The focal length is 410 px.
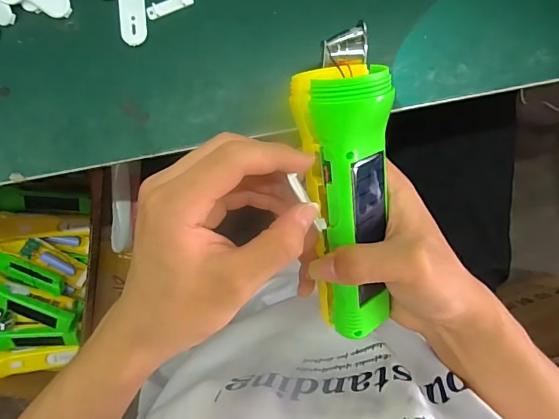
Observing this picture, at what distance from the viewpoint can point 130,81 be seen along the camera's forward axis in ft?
0.992

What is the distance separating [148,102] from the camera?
303mm

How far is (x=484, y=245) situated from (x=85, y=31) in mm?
454

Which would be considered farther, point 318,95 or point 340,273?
point 340,273

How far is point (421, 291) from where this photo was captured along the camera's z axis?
0.741 ft

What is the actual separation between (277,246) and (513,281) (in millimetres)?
1069

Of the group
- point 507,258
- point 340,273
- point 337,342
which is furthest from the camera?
point 507,258

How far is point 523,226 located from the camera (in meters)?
1.163

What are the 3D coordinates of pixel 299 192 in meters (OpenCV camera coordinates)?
(0.010, -0.010, 0.216)

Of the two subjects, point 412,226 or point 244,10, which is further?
point 244,10

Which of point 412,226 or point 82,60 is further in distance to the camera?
point 82,60

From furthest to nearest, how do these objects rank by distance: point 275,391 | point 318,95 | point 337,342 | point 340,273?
point 337,342 → point 275,391 → point 340,273 → point 318,95

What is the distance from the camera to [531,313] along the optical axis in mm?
900

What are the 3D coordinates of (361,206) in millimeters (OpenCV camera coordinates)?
(46, -3, 236)

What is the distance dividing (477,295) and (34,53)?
35.5cm

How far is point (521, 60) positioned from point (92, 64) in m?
0.329

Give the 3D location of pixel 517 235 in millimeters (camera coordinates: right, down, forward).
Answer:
(654, 65, 1183)

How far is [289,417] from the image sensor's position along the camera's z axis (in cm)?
25.8

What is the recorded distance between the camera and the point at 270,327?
376mm

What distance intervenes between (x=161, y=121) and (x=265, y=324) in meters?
0.202

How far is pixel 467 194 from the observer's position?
484 mm

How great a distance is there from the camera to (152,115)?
1.000ft

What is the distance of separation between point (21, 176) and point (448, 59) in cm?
34.2
